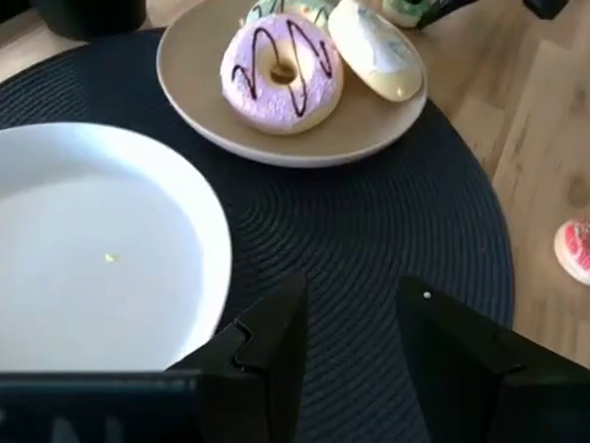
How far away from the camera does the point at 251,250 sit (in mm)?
247

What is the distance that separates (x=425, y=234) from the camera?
0.261 meters

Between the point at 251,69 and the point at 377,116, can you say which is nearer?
the point at 251,69

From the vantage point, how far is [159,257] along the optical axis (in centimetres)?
23.7

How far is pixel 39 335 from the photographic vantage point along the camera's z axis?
0.211m

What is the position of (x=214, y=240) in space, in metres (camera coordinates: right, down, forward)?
(-0.045, 0.011, 0.228)

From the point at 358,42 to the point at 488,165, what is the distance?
139 millimetres

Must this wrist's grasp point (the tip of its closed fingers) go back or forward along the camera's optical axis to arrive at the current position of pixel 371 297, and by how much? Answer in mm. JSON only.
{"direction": "forward", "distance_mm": 127}

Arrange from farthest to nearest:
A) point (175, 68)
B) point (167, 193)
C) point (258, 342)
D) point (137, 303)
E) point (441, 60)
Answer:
point (441, 60) → point (175, 68) → point (167, 193) → point (137, 303) → point (258, 342)

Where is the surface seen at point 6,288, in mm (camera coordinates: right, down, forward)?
(-154, 36, 223)

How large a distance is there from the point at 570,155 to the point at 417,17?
196mm

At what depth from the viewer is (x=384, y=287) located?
23.9 cm

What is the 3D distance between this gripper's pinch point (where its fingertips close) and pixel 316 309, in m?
0.125

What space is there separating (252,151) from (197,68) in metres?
0.108

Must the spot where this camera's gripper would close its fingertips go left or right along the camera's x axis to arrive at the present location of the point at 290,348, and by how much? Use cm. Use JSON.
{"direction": "left", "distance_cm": 1.9}

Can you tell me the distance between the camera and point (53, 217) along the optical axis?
248mm

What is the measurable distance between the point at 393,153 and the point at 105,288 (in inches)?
8.37

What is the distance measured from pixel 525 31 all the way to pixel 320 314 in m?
0.397

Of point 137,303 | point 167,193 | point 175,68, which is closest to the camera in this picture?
point 137,303

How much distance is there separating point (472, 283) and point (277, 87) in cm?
18.2

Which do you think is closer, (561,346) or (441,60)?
(561,346)

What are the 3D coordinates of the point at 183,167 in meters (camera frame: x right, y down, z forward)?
(-0.067, -0.032, 0.247)

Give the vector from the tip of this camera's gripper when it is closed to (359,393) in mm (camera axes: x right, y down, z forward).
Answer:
(16, 70, 97)

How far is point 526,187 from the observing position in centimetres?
29.2

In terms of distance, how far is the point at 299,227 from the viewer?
0.847ft

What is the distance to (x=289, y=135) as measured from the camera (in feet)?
0.934

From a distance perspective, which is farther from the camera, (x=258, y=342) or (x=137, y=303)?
(x=137, y=303)
